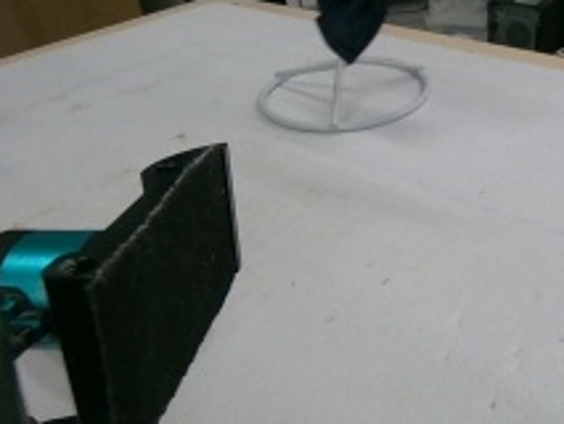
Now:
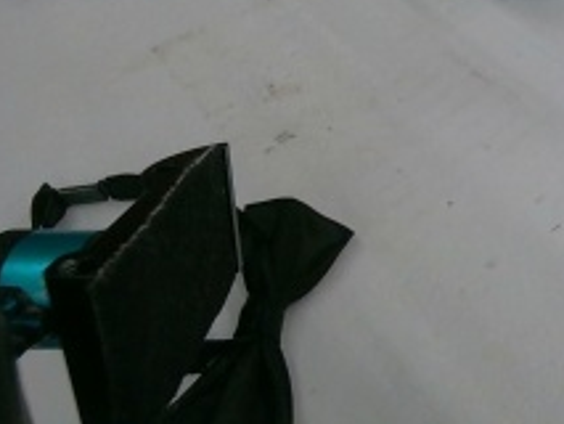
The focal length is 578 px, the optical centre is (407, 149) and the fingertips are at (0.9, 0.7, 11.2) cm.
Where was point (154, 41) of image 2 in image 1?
[15, 220]
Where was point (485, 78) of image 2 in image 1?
[319, 191]
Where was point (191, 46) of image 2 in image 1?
[52, 217]
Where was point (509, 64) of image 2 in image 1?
[340, 178]
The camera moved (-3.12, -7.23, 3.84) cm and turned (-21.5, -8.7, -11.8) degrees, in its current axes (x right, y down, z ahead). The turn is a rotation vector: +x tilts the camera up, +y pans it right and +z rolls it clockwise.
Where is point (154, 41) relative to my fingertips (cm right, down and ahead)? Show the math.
Same point in image 1: (15, 220)
Lens distortion: small
Without the rotation = (15, 220) rotated by (21.5, 8.7, 11.8) degrees = (133, -67)
Shift in y = -67 − 41 = -108 px
Pixels from centre = -67 − 149 = -216 px
Depth = (focal length × move down − pixels from centre × move ahead) ÷ shift = (578 × (-7.23) − (-216) × 3.84) ÷ (-108) = (-4178.94 − (-829.44)) ÷ (-108) = -3349.5 ÷ (-108) = 31.0 cm
Right of the camera = (x − centre x) × depth ÷ focal length = (154 − 407) × 31.0 ÷ 578 = -13.6 cm
Down from the camera = (y − centre y) × depth ÷ focal length = (41 − 149) × 31.0 ÷ 578 = -5.8 cm
Offset = (right, down, depth) − fingertips = (-13.6, -5.8, 31.0) − (0.9, 0.7, 11.2) = (-14.5, -6.5, 19.8) cm
Between the fingers? no
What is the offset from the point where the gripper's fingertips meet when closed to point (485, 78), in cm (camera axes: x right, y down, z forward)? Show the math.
Same point in image 1: (319, 191)
Lens distortion: small
Without the rotation = (319, 191) rotated by (21.5, 8.7, 11.8) degrees = (422, -40)
Shift in y = -40 − 78 = -118 px
Pixels from centre = -40 − 149 = -189 px
Depth = (focal length × move down − pixels from centre × move ahead) ÷ shift = (578 × (-7.23) − (-189) × 3.84) ÷ (-118) = (-4178.94 − (-725.76)) ÷ (-118) = -3453.18 ÷ (-118) = 29.3 cm
Right of the camera = (x − centre x) × depth ÷ focal length = (485 − 407) × 29.3 ÷ 578 = 4.0 cm
Down from the camera = (y − centre y) × depth ÷ focal length = (78 − 149) × 29.3 ÷ 578 = -3.6 cm
Offset = (right, down, depth) − fingertips = (4.0, -3.6, 29.3) − (0.9, 0.7, 11.2) = (3.1, -4.3, 18.1) cm
Between the fingers? no
